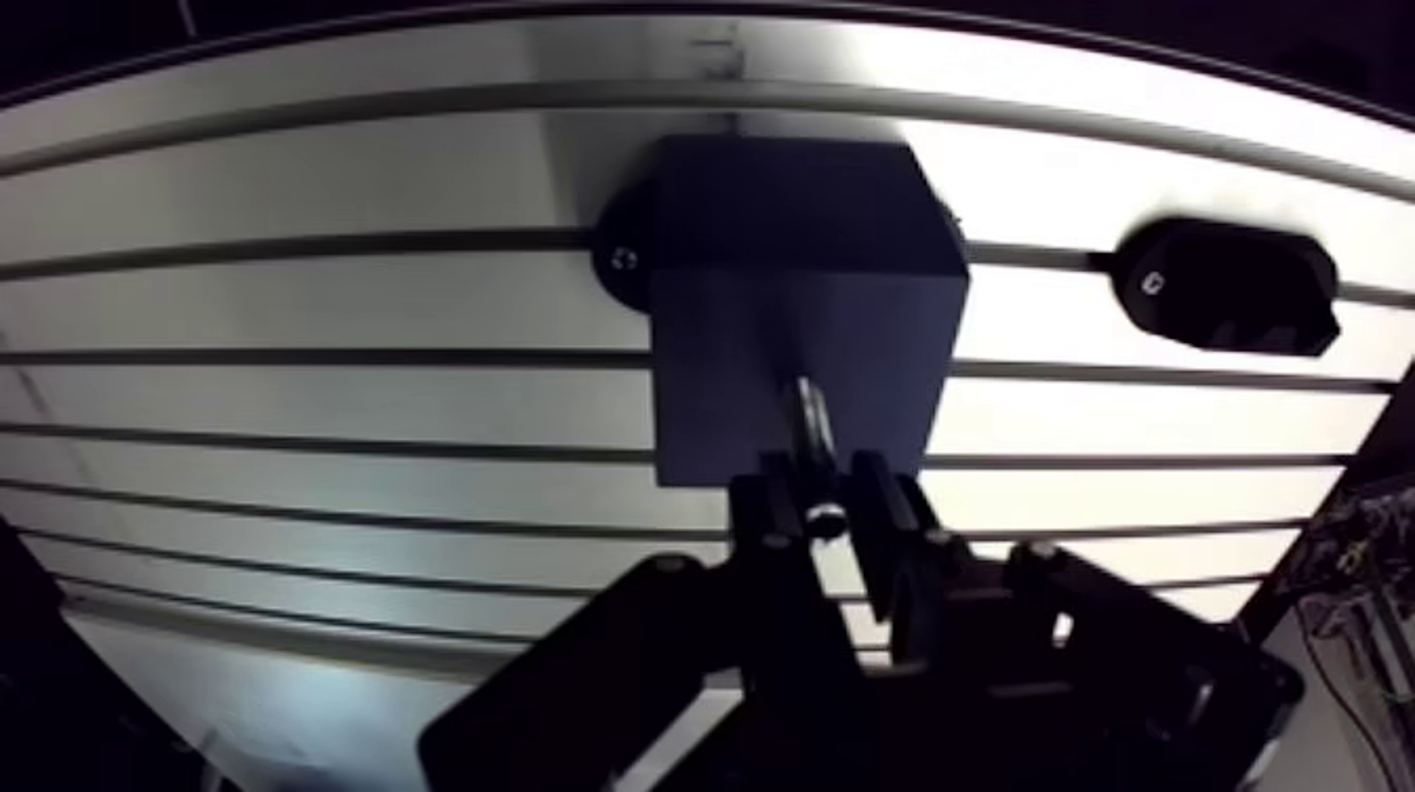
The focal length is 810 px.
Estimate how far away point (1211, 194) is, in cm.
22.4
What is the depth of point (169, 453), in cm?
33.7
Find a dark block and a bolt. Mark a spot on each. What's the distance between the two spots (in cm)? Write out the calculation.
Dark block: pixel (801, 230), depth ≈ 18.8 cm
Bolt: pixel (813, 447), depth ≈ 18.1 cm
Difference across the image ≈ 5.1 cm
Depth difference = 18.8 - 18.1 = 0.7 cm
Total distance = sqrt(difference across the image^2 + depth difference^2) = sqrt(5.1^2 + 0.7^2) = 5.1 cm
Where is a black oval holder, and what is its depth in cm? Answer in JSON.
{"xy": [1228, 285], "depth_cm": 21.9}
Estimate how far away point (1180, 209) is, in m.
0.23
